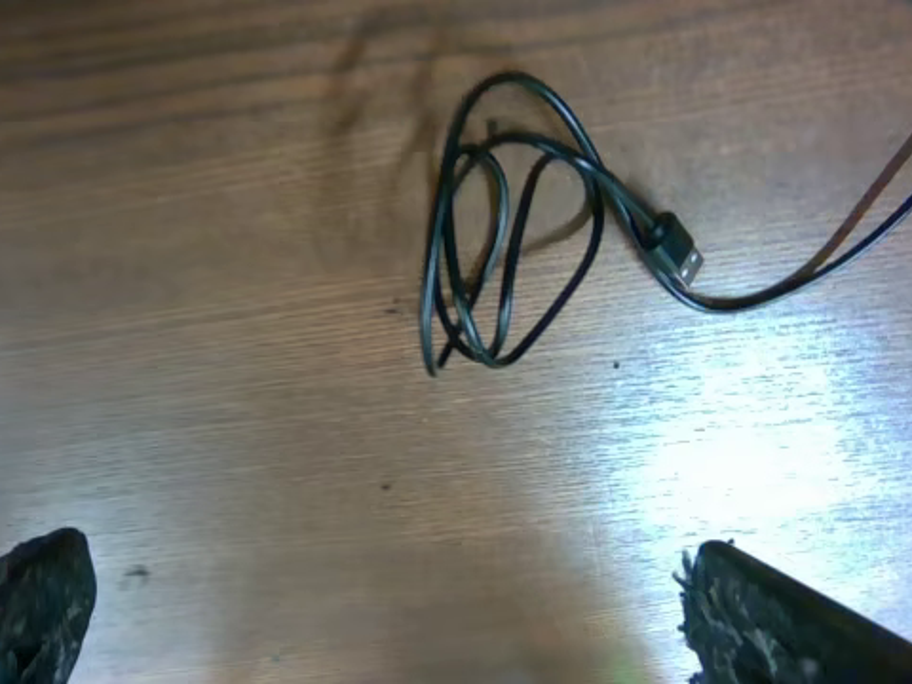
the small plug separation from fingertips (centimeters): 15
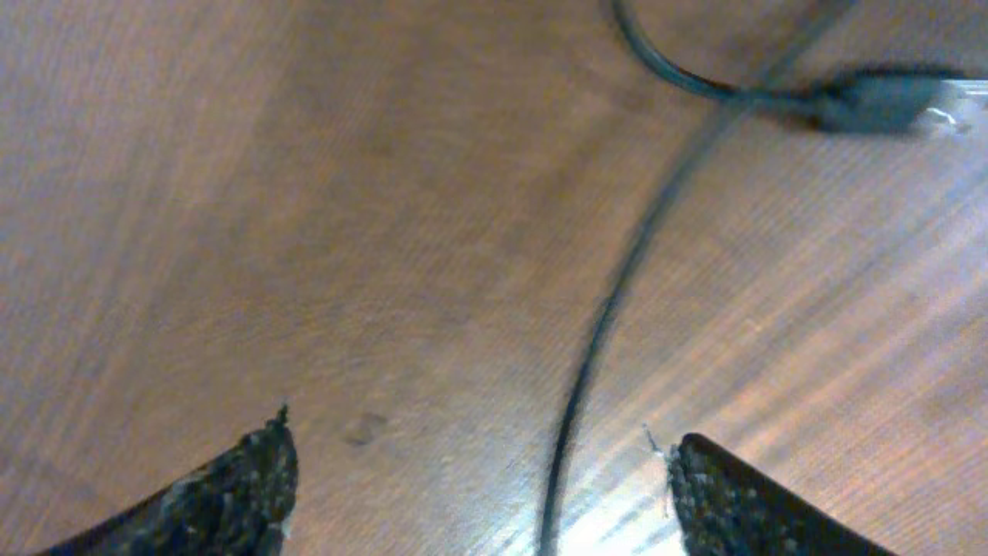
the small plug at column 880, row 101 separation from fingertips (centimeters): 11
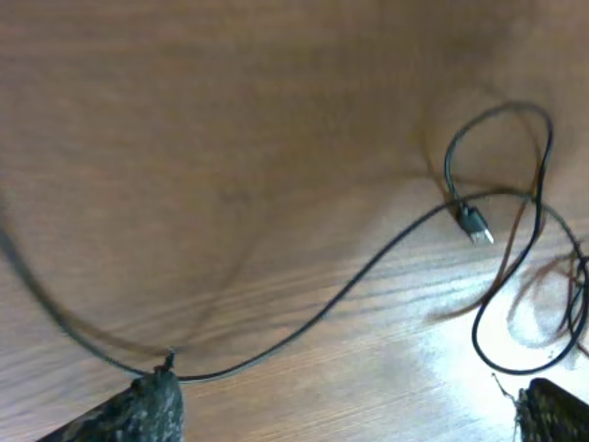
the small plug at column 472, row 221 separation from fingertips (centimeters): 22
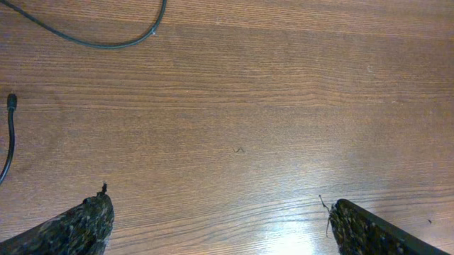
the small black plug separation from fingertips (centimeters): 27
